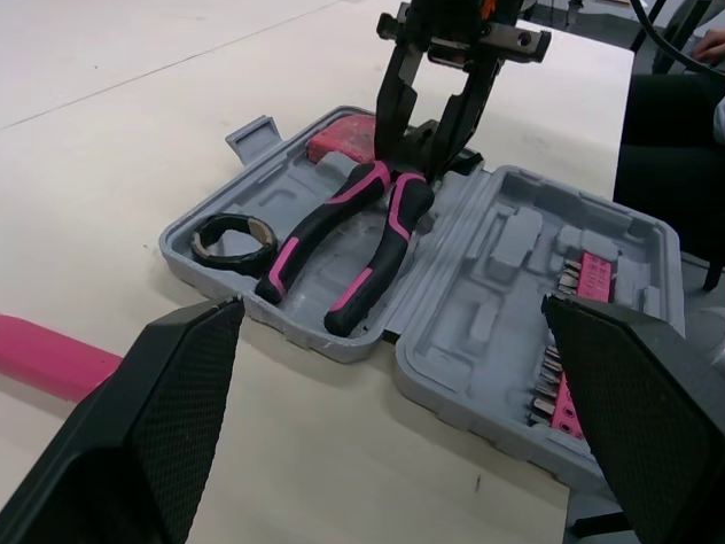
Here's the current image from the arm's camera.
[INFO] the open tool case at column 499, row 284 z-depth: 24.3 cm
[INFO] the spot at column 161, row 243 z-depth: 22.2 cm
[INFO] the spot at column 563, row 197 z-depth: 30.3 cm
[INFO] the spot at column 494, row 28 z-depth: 21.5 cm
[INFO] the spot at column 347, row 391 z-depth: 19.9 cm
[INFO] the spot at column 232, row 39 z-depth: 49.2 cm
